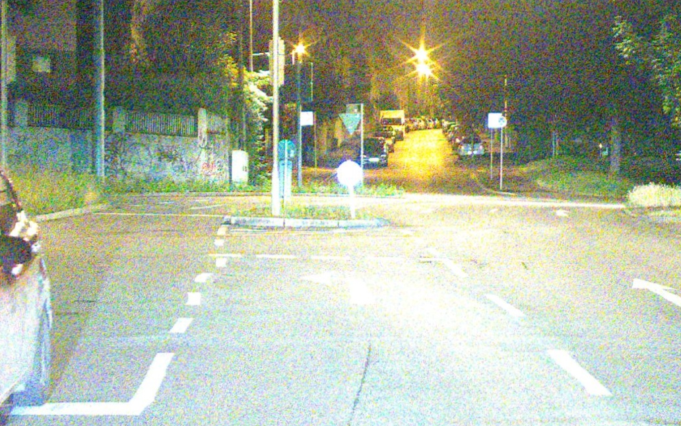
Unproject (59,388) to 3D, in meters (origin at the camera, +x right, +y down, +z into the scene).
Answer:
(-1.62, 1.00, 13.14)

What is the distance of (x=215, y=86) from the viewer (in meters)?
74.1

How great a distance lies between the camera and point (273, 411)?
42.8ft

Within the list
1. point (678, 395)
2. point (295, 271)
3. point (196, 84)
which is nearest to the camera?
point (678, 395)

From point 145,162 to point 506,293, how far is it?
48.1 metres

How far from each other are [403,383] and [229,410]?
6.06ft

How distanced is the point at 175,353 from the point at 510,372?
255 centimetres

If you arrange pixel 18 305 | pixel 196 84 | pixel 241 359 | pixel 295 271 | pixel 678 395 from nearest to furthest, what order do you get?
pixel 18 305 → pixel 678 395 → pixel 241 359 → pixel 295 271 → pixel 196 84

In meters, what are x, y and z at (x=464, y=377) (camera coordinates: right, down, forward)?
(0.83, 1.09, 15.09)

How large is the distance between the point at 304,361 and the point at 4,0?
3546 cm

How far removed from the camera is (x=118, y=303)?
2080cm

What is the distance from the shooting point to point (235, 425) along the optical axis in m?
12.4

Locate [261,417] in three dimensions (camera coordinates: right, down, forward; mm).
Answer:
(-443, 1138, 12764)

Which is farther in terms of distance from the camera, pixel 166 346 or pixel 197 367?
pixel 166 346

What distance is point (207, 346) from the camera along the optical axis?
55.4ft

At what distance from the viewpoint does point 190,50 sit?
76.3 m

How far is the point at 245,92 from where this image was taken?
7677 centimetres

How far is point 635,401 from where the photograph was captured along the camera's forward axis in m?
13.4

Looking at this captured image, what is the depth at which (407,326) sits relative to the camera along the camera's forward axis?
18.7 meters

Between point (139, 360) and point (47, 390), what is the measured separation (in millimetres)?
2773

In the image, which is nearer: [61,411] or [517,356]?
[61,411]

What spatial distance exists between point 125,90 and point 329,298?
158 ft
